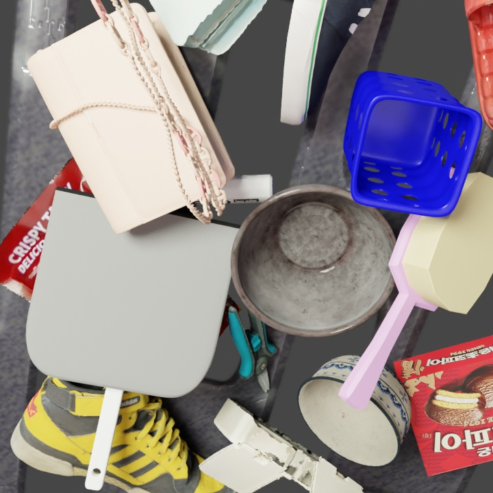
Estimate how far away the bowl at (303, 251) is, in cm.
56.9
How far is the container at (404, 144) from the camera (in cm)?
50.3
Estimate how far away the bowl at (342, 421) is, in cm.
63.2
